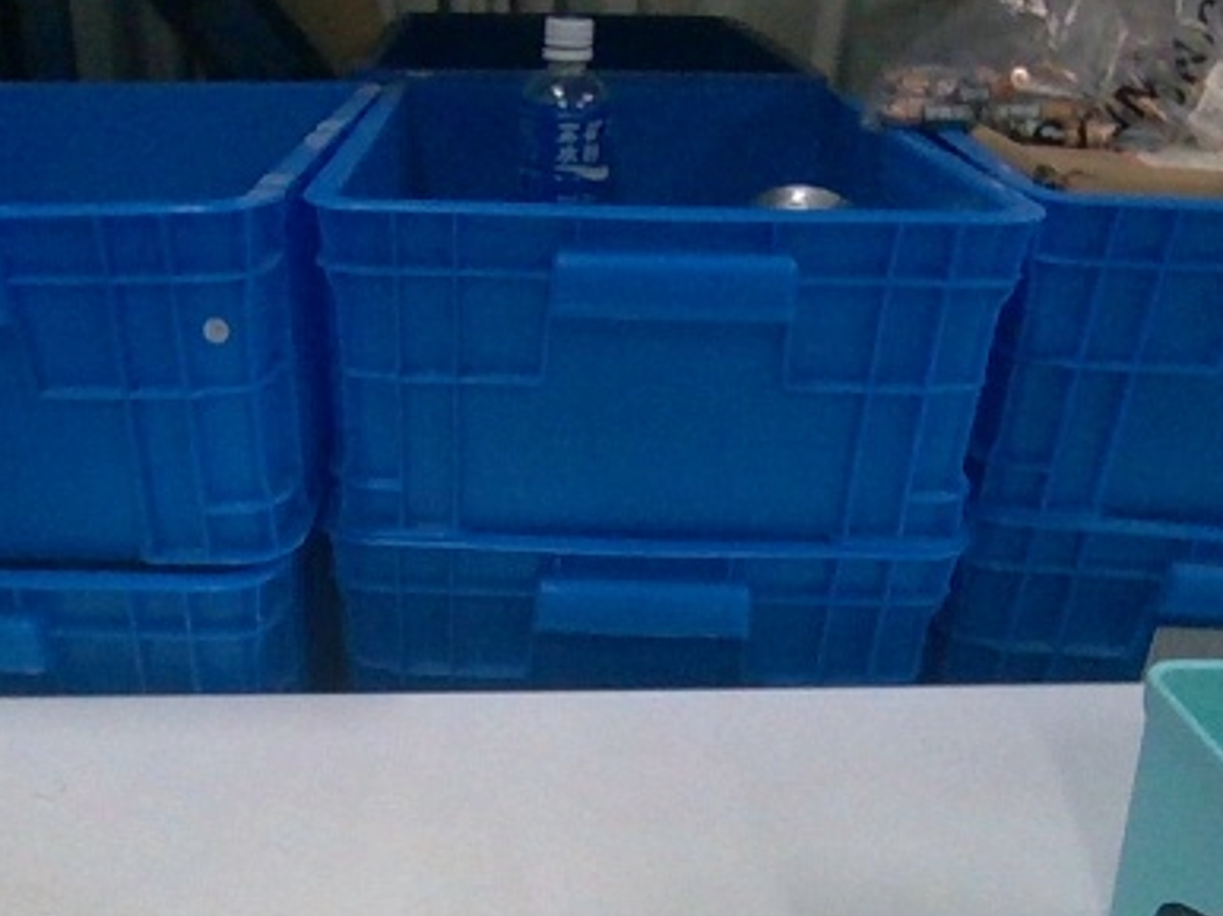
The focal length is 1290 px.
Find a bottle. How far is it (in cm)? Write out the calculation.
Position in the image: (565, 118)
Edge pixels: (521, 109), (606, 109)
Span in the image = 606 − 521 = 85 px
Actual span ≈ 5.6 cm
Distance from the camera = focal length × actual span ÷ span in the image = 1290 × 5.6 ÷ 85 = 85.0 cm
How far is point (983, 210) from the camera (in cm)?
59.0
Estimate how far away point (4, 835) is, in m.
0.506
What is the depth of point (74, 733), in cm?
56.3
